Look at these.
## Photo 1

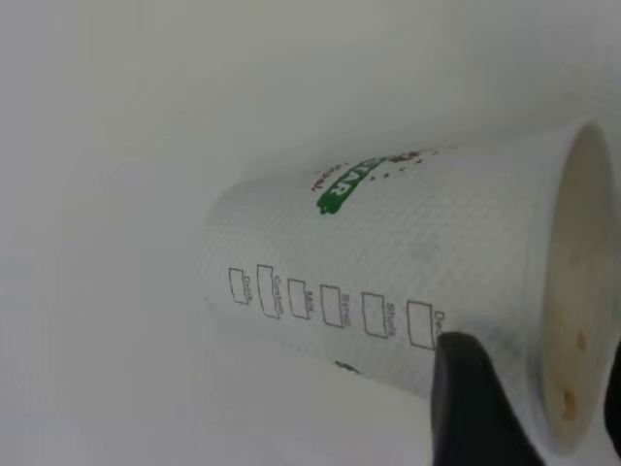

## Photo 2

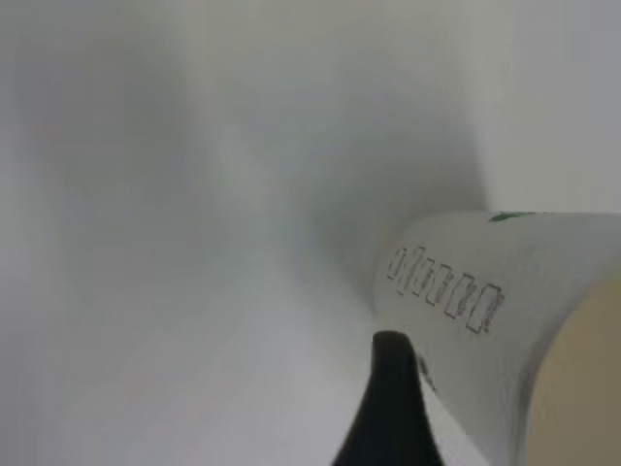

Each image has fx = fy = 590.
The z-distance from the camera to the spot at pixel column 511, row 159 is 26 cm.
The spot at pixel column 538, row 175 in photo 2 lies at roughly 27 cm from the camera.
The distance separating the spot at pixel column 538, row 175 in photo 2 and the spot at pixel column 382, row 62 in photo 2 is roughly 9 cm.
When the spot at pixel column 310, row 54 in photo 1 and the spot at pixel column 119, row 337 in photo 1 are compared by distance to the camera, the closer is the spot at pixel column 310, row 54 in photo 1.
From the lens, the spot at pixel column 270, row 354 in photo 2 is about 24 cm away.
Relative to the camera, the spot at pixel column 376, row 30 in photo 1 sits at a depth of 24 cm.
